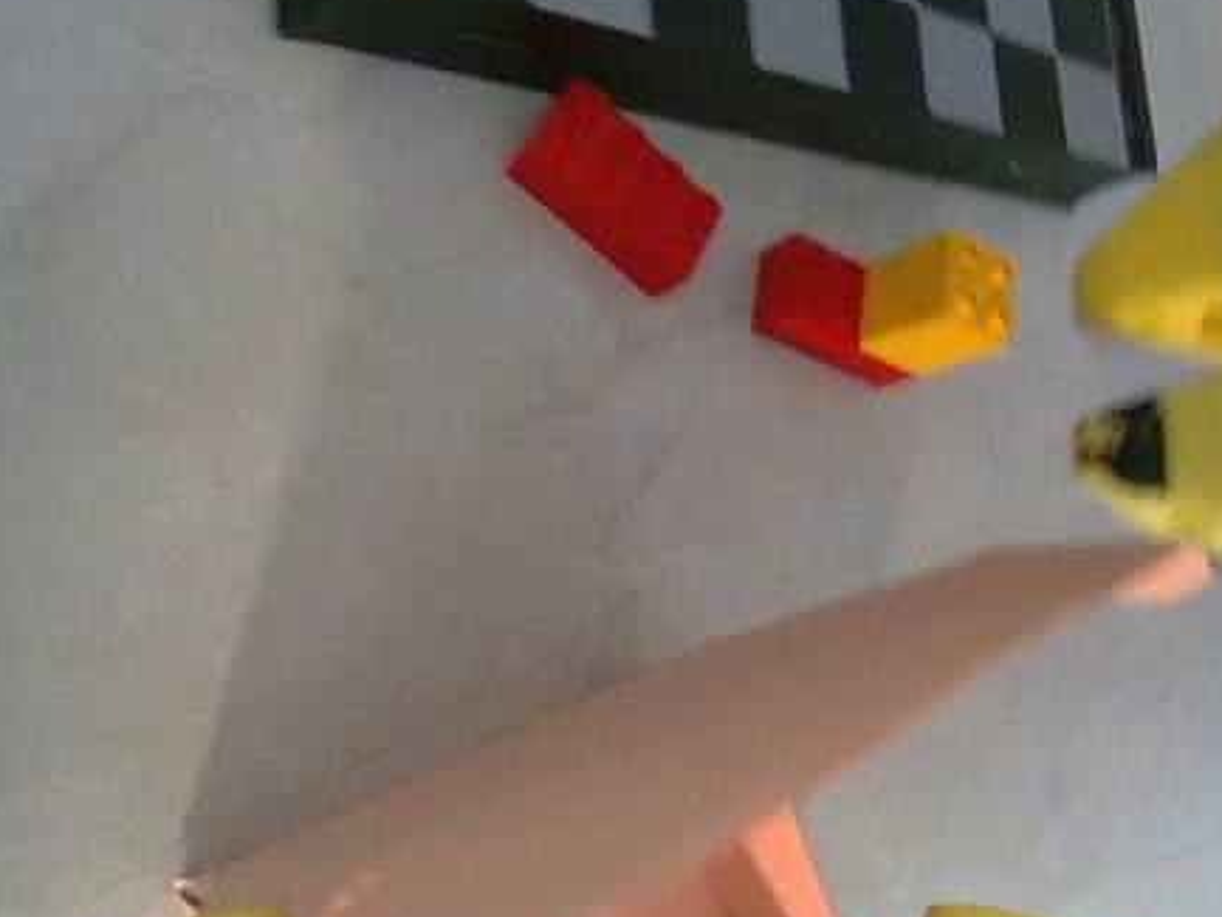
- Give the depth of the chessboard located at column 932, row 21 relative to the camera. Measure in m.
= 0.394
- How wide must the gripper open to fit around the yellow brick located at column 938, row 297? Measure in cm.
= 4.6
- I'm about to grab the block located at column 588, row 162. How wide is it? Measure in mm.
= 34
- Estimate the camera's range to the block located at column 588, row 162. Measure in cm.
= 32.9
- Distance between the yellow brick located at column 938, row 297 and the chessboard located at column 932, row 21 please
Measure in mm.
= 116
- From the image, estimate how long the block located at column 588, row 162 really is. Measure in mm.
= 62
